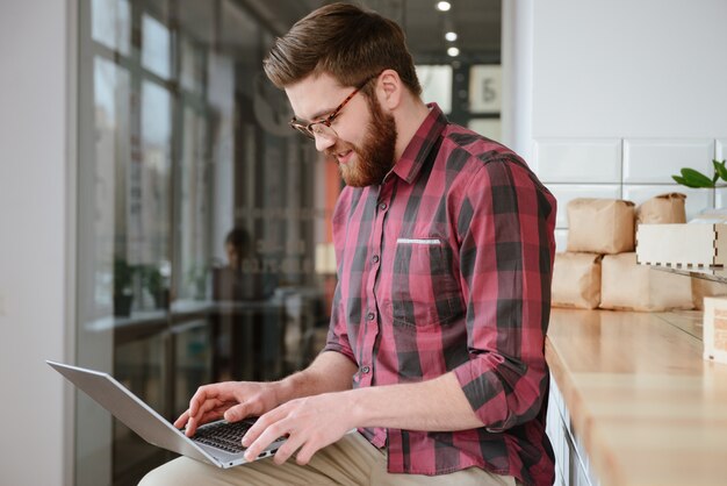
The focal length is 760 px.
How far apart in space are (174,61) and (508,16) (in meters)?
1.34

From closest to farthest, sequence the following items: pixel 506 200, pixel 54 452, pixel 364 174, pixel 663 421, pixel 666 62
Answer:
1. pixel 663 421
2. pixel 506 200
3. pixel 364 174
4. pixel 666 62
5. pixel 54 452

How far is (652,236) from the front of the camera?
140 centimetres

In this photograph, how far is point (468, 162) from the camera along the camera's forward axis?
1282 mm

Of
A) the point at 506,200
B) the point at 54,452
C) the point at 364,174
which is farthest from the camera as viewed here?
the point at 54,452

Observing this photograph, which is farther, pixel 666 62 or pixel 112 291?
pixel 112 291

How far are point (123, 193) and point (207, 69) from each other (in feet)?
2.02

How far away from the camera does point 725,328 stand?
1183mm

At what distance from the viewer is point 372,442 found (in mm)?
1335

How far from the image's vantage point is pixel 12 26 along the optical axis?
2.95 meters

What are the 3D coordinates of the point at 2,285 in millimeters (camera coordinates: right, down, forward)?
(-1400, 165, 2955)

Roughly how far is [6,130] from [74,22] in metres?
0.50

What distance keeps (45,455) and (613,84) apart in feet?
8.08

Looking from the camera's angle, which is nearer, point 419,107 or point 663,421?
point 663,421

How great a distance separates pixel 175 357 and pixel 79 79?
3.91 ft

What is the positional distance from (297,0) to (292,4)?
0.03 m

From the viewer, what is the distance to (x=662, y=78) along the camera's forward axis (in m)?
2.34

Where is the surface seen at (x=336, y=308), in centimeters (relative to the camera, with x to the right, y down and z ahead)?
(-6, 14, 160)

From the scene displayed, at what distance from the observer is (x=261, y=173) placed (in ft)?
10.2

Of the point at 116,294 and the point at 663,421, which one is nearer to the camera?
the point at 663,421

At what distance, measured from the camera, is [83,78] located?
10.0 ft

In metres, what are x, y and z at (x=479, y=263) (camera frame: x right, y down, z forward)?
(0.18, 0.03, 1.16)

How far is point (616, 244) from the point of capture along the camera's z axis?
2.10m
